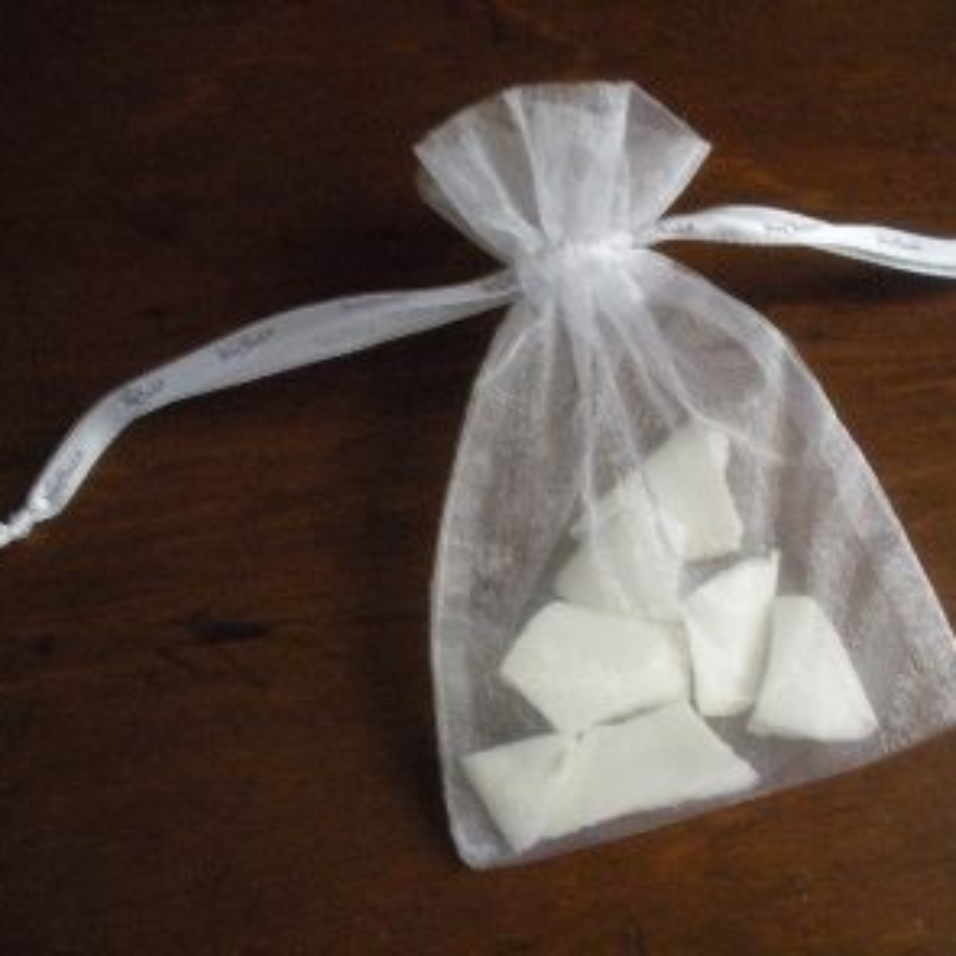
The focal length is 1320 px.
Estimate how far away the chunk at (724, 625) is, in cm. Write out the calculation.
Endpoints: (739, 560), (712, 718)
True size ≈ 3.1 cm
Apparent size = sqrt((739 - 712)^2 + (718 - 560)^2) = 160 px
Distance from the camera = focal length * true size / apparent size = 1320 * 3.1 / 160 = 25.6 cm
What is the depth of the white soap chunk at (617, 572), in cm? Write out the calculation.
Endpoints: (555, 580), (681, 580)
True size ≈ 2.5 cm
Apparent size = 681 - 555 = 126 px
Distance from the camera = focal length * true size / apparent size = 1320 * 2.5 / 126 = 26.2 cm
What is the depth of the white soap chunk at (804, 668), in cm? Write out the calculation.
Endpoints: (807, 595), (807, 741)
True size ≈ 2.8 cm
Apparent size = 741 - 595 = 146 px
Distance from the camera = focal length * true size / apparent size = 1320 * 2.8 / 146 = 25.3 cm
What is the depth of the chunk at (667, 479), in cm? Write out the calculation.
Endpoints: (575, 532), (744, 532)
True size ≈ 3.5 cm
Apparent size = 744 - 575 = 169 px
Distance from the camera = focal length * true size / apparent size = 1320 * 3.5 / 169 = 27.3 cm
